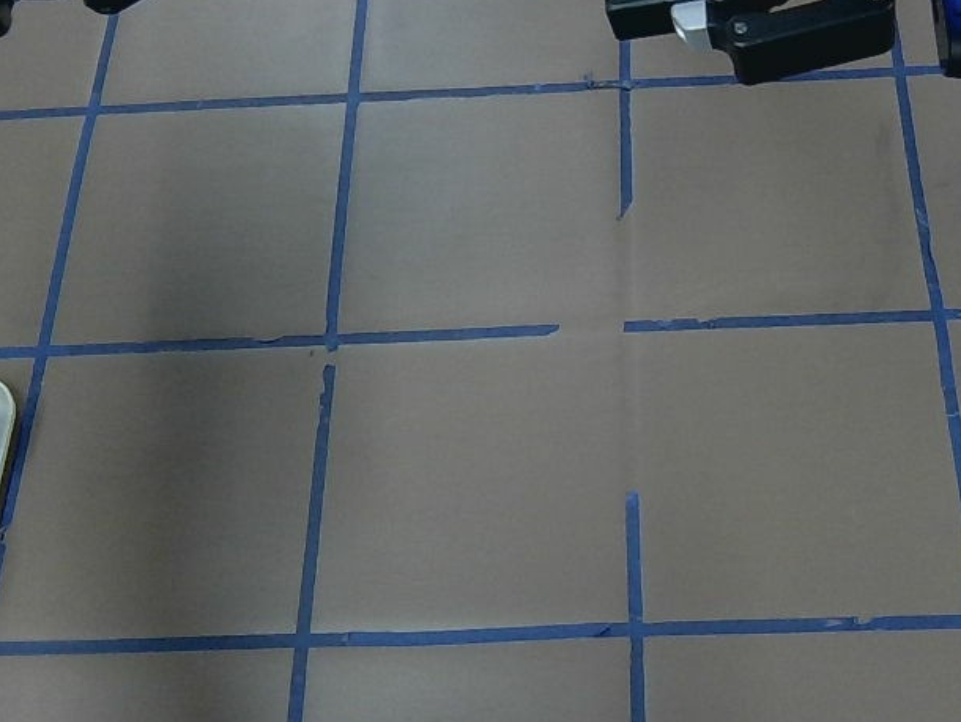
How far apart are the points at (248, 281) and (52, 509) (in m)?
0.23
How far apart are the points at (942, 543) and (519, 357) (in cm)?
35.1
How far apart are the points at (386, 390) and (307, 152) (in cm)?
24.6
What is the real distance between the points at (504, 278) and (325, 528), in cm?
24.5
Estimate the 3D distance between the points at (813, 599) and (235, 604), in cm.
42.0
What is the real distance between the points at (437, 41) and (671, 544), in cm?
51.4
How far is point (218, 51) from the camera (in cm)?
102.9
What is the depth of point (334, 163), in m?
0.96
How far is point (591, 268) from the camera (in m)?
0.91
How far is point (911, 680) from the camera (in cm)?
76.5
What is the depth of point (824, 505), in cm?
81.4
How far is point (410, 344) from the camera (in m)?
0.89
